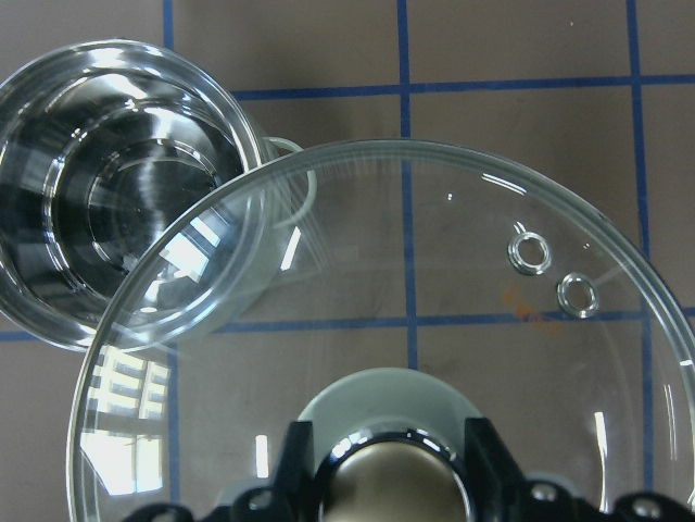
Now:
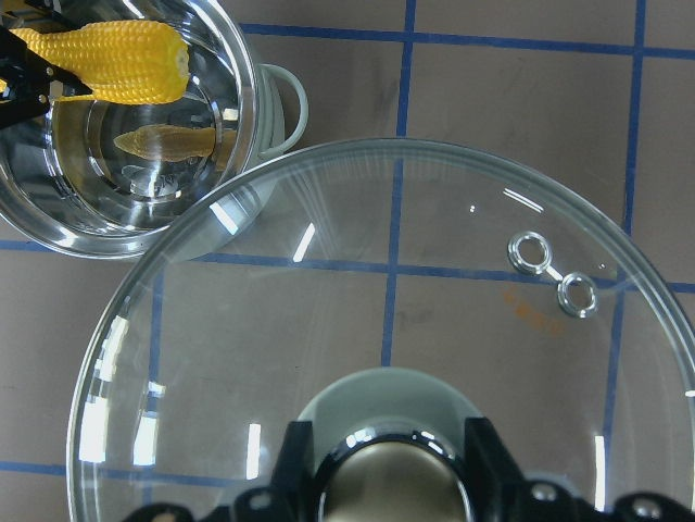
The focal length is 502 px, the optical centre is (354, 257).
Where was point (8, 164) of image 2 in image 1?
[14, 268]
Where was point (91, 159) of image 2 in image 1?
[95, 244]
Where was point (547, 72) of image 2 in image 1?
[547, 110]
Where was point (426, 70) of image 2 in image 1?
[425, 119]
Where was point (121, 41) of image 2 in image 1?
moved
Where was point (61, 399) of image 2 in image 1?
hidden
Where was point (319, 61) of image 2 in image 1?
[318, 121]
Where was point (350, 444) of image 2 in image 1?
moved
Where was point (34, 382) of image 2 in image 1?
[51, 478]
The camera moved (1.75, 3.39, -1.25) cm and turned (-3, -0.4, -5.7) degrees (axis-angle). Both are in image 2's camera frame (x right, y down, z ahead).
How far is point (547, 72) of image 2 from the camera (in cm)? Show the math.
Same point in image 1: (547, 110)
Lens distortion: small
Without the rotation = (547, 110) rotated by (3, 0.4, 5.7) degrees = (569, 101)
Parallax in y = 101 − 72 = 29 px
Pixels from centre = 101 − 257 = -156 px
Depth = (focal length × move down − pixels from centre × move ahead) / parallax = (502 × 3.39 − (-156) × (-1.25)) / 29 = (1701.78 − 195) / 29 = 1506.78 / 29 = 52.0 cm
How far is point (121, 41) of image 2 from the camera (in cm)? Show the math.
Same point in image 1: it moved, so can't triangulate
Depth ≈ 33.0 cm
